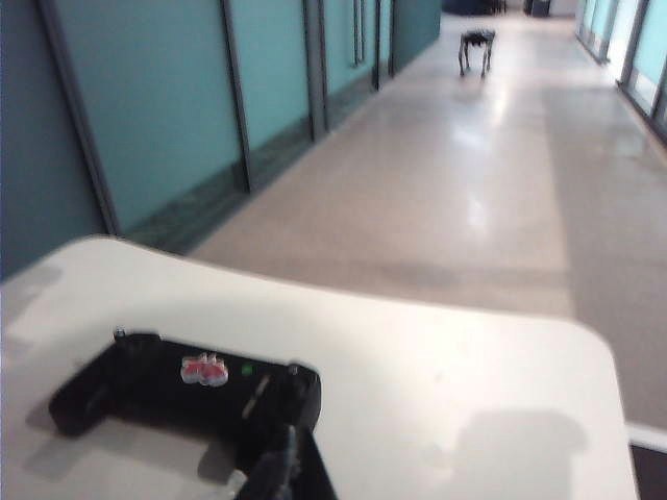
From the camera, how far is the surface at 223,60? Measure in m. 2.11
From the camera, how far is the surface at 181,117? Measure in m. 1.89
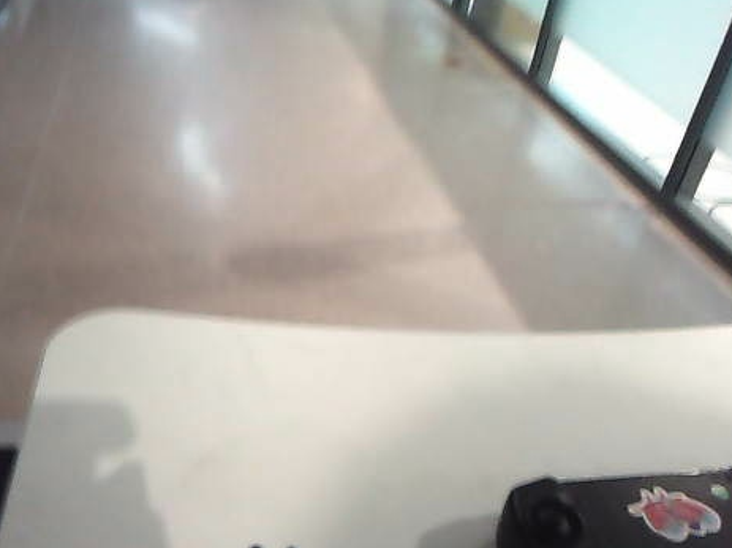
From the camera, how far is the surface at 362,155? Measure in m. 2.38
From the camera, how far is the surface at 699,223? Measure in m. 2.18
